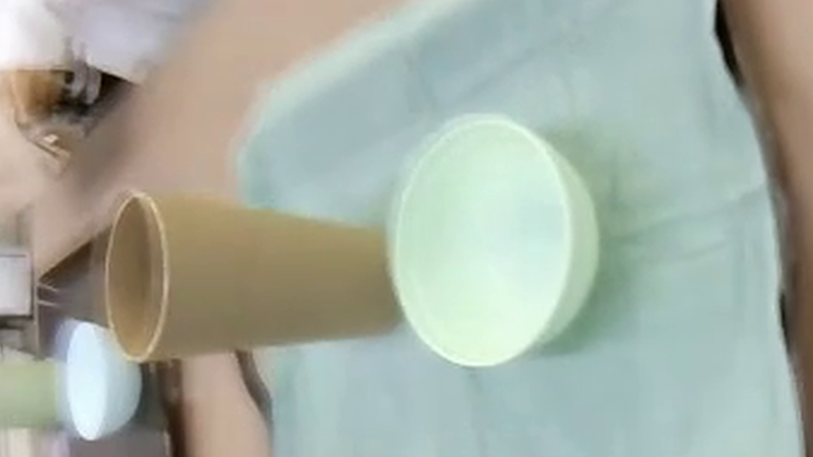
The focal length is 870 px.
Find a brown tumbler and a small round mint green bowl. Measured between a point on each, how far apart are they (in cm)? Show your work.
Brown tumbler: pixel (208, 275), depth ≈ 41.3 cm
Small round mint green bowl: pixel (491, 234), depth ≈ 44.7 cm
Gap across the image ≈ 14.1 cm
Depth gap = 44.7 − 41.3 = 3.4 cm
Total distance = √(gap across the image² + depth gap²) = √(14.1² + 3.4²) = 14.5 cm
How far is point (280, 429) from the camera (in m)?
0.595
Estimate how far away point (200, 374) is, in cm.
73.4
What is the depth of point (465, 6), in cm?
44.5
